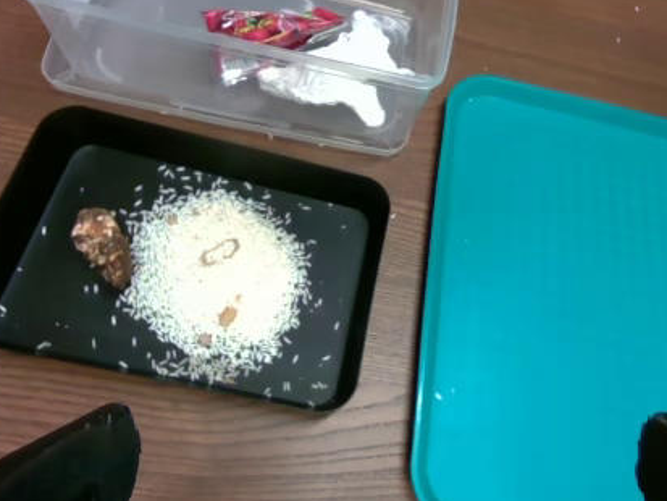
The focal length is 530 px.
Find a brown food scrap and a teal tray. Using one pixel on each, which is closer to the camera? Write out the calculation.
Brown food scrap: at (100, 243), depth ≈ 37.4 cm
Teal tray: at (588, 335), depth ≈ 45.1 cm
Comparison: 37.4 < 45.1
Closer to the camera: brown food scrap
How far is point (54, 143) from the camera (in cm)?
39.6
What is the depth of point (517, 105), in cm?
53.4
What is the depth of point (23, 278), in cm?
37.6
